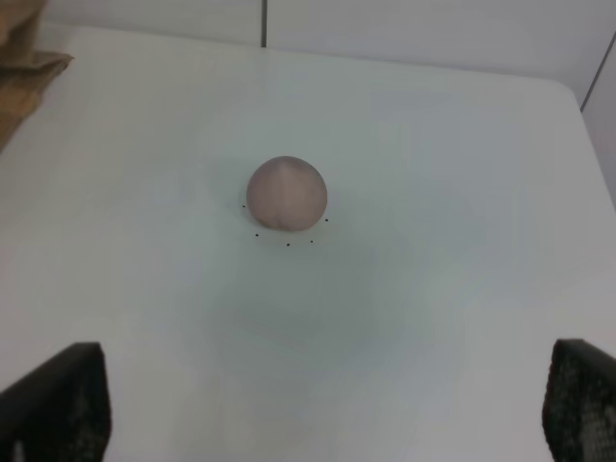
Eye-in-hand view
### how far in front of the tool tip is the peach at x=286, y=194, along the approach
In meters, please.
0.339

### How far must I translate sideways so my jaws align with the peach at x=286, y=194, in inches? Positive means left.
0.4

